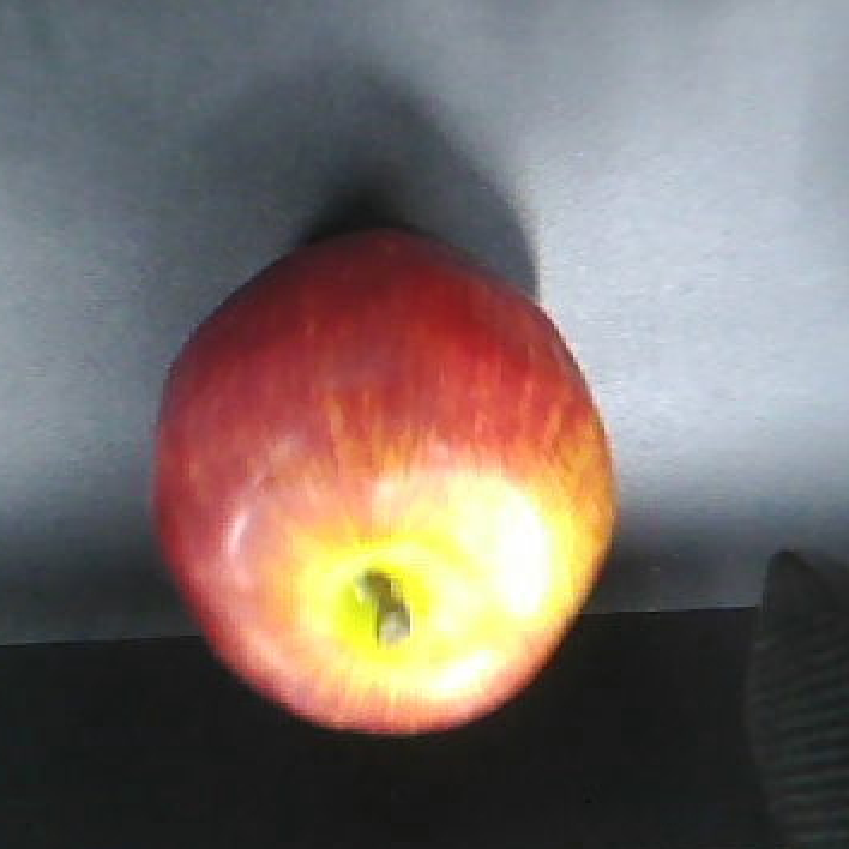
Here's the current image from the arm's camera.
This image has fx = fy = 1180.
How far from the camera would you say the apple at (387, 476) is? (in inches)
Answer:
Approx. 6.3 in
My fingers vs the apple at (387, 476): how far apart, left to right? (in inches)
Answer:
0.2 in to the right
